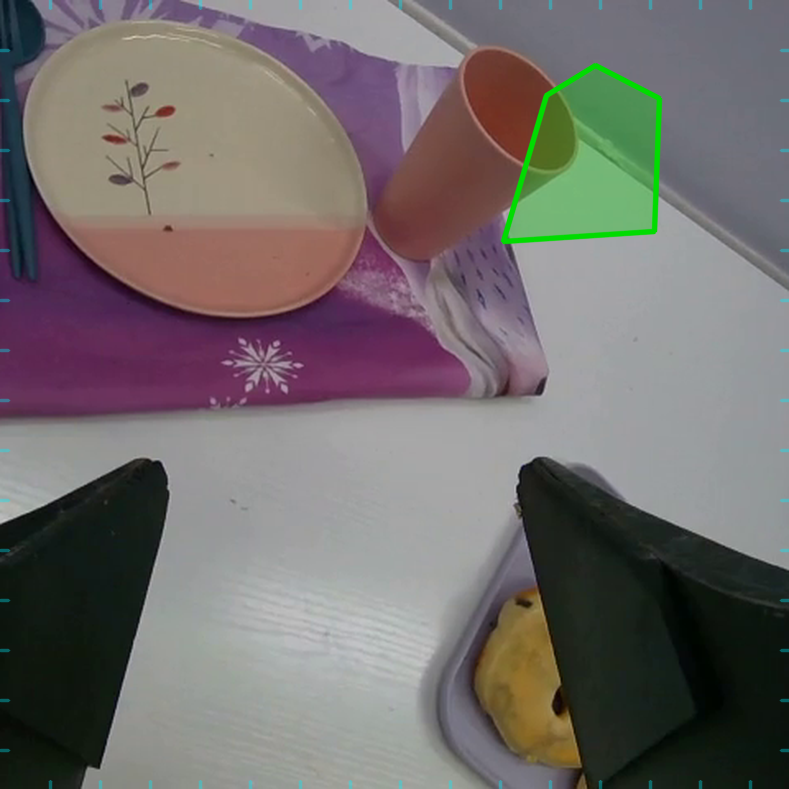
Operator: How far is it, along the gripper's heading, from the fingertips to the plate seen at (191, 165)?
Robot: 276 mm.
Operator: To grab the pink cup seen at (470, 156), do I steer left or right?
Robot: Right.
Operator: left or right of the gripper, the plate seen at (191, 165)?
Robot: Left.
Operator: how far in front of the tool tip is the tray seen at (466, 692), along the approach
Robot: 22 mm.
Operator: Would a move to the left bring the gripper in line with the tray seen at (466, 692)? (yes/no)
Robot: No.
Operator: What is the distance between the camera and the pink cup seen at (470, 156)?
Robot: 358 mm.
